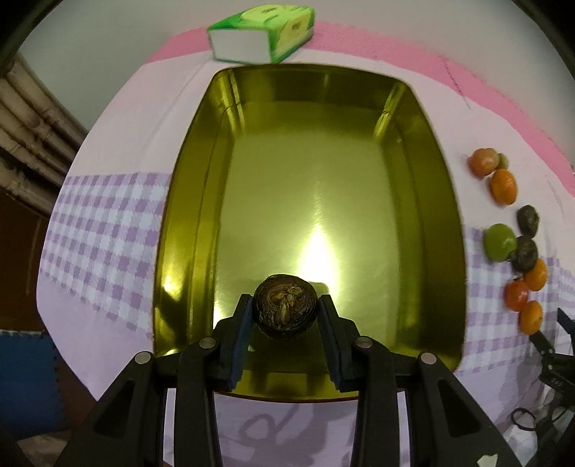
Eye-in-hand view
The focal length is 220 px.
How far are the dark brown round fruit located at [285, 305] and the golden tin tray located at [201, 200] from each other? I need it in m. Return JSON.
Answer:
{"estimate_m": 0.102}
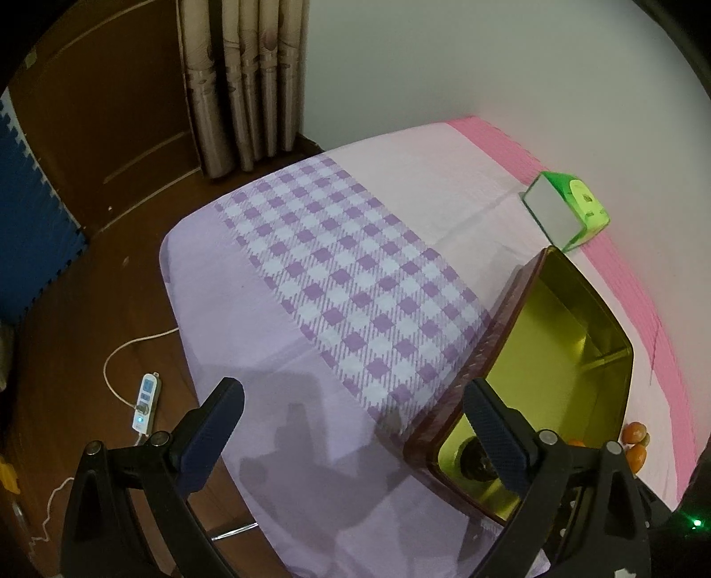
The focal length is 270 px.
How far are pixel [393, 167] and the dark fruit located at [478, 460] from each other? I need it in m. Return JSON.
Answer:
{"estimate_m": 0.307}
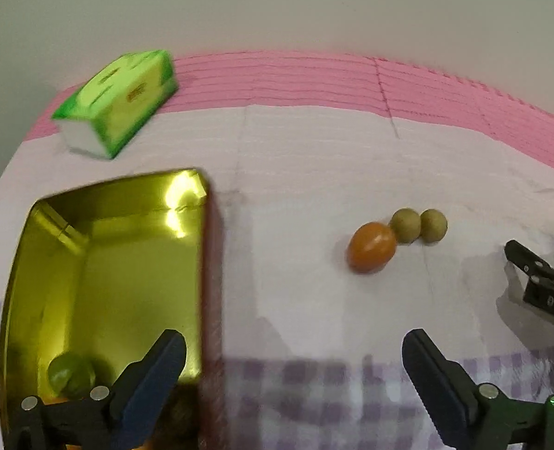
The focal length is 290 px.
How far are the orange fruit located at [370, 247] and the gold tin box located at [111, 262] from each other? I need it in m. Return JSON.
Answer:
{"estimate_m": 0.200}
